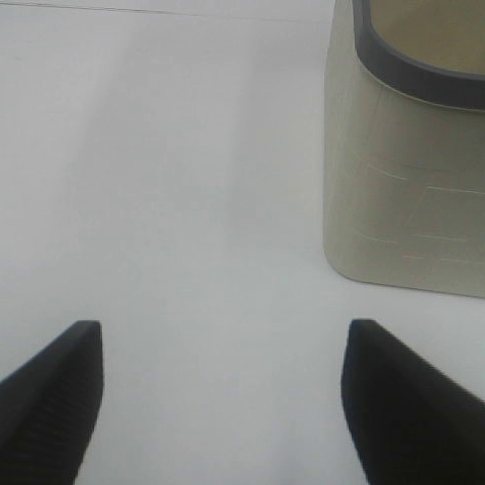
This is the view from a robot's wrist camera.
lateral delta fingertips to the beige bin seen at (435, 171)
Options: right: 5.4 inches | left: 5.4 inches
Answer: right: 5.4 inches
Depth of the beige bin from the viewer?
Options: 7.8 inches | 12.5 inches | 4.9 inches
Answer: 12.5 inches
